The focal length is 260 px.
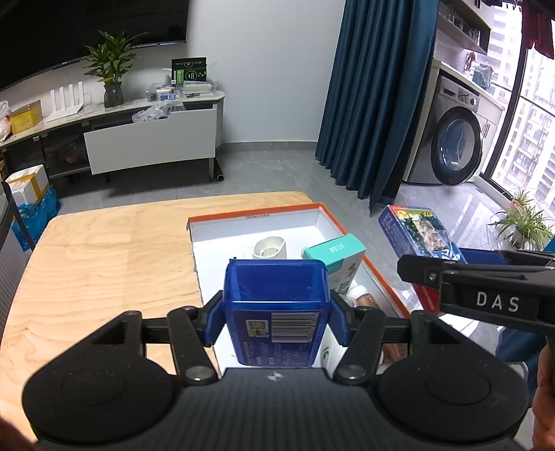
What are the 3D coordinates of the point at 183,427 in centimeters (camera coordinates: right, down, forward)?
(-1.9, 3.9, 4.0)

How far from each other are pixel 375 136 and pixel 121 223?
118.0 cm

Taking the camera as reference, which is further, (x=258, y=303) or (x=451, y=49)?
(x=451, y=49)

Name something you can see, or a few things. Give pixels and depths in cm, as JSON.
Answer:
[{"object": "small white cup-like holder", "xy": [270, 247], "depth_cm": 34.5}, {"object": "orange-edged white tray", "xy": [326, 217], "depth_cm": 44.4}, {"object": "blue plastic box", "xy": [276, 305], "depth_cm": 12.4}]

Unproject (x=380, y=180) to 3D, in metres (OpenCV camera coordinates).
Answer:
(0.501, -0.282, 1.178)

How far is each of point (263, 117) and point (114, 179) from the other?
1.01 metres

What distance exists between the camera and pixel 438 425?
36mm

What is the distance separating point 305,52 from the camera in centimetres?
131.8

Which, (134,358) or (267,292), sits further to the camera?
(267,292)

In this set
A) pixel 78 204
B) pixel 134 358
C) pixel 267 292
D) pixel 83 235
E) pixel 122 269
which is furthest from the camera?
pixel 78 204

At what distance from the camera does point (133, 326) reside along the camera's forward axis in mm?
81

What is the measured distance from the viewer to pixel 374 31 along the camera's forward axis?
2.998 feet

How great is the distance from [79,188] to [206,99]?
895mm

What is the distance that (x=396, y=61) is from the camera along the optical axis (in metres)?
0.90

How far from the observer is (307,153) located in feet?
5.88

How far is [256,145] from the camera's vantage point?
169.5 centimetres

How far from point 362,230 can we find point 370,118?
0.58 m

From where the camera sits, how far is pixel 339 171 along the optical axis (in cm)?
144.5
